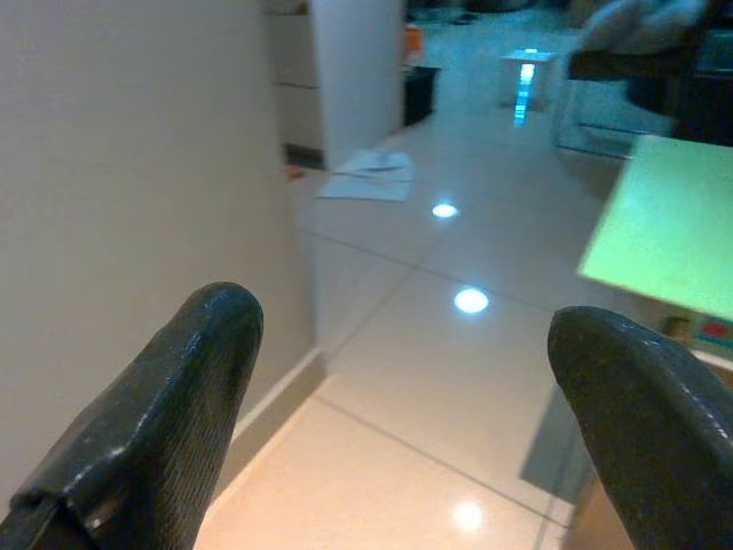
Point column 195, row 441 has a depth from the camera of 0.068 metres.
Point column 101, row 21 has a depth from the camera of 0.465 metres.
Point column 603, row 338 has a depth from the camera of 0.084 metres.
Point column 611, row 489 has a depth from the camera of 0.080 metres.
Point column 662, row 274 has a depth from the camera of 0.423 metres.
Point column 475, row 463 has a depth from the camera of 0.880 metres.
